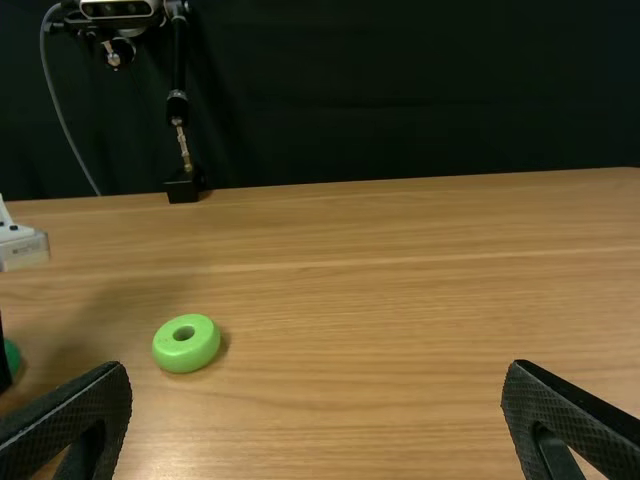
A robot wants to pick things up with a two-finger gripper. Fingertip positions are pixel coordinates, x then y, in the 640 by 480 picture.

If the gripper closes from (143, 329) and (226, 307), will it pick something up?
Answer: No

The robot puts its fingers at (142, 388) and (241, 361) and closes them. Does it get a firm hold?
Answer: No

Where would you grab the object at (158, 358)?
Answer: [[141, 366], [232, 332]]

